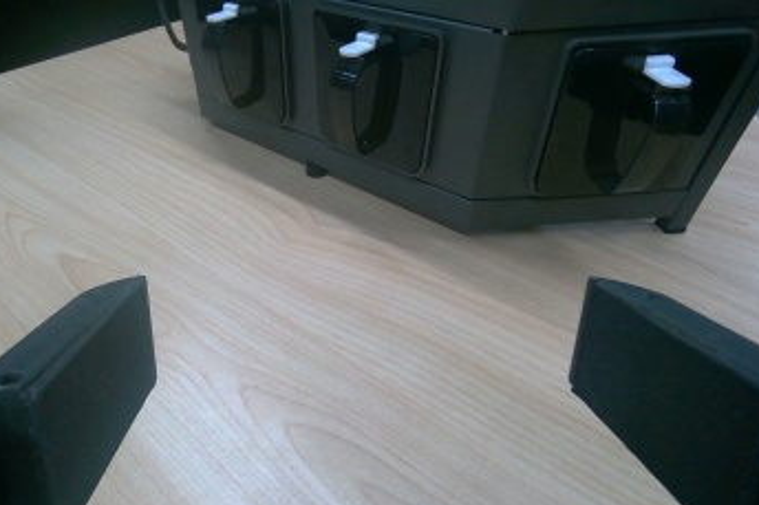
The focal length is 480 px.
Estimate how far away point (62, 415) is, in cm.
6.5
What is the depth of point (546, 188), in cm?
28.0
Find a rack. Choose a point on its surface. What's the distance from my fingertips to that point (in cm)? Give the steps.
Where the fingertips would meet: pixel (357, 293), depth ~ 11.2 cm
Rack: pixel (515, 100), depth ~ 24.4 cm
Ahead = object depth - fingertip depth = 24.4 - 11.2 = 13.2 cm
Right of the fingertips ~ 9.1 cm
Down from the fingertips ~ -9.1 cm
Total distance = sqrt(ahead**2 + right**2 + down**2) = sqrt(13.2**2 + 9.1**2 + (-9.1)**2) = 18.4 cm
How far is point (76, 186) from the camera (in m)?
0.384
